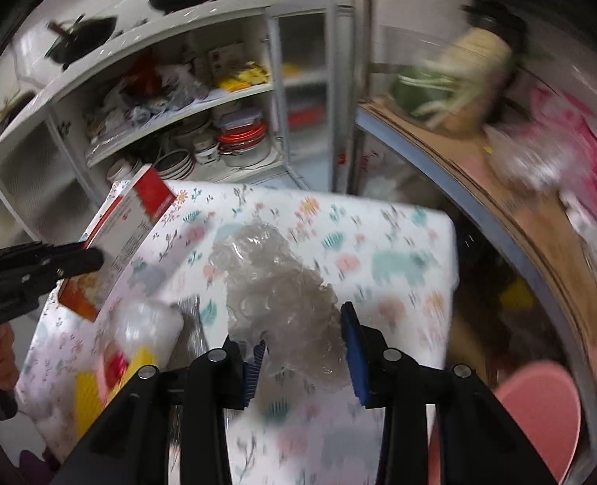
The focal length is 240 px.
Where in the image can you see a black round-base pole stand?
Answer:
black round-base pole stand not visible
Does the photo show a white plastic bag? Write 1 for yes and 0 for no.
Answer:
1
